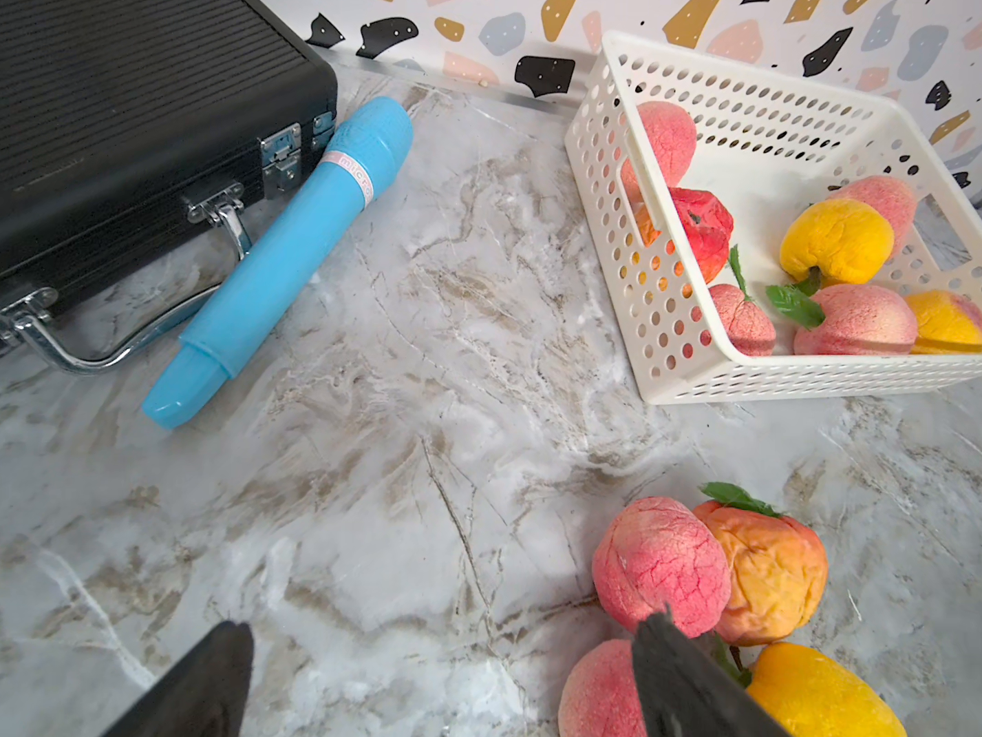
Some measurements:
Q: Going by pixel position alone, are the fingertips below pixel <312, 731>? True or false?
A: False.
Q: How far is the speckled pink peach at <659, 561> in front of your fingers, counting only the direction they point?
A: 9.5 cm more.
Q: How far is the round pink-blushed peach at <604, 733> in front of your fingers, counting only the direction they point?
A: 4.7 cm more.
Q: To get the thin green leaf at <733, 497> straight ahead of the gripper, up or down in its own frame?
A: Move down.
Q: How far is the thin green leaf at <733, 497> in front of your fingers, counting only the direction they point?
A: 14.3 cm more.
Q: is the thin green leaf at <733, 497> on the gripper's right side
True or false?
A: True
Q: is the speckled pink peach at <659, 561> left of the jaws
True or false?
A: False
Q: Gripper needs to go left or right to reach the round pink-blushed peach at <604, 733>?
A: The answer is right.
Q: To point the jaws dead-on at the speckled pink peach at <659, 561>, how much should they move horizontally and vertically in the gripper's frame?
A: It's 10.0 cm right and 8.0 cm down.
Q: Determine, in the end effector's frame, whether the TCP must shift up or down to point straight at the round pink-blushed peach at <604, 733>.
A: Shift down.
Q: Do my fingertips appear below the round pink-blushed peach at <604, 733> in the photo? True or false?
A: False.
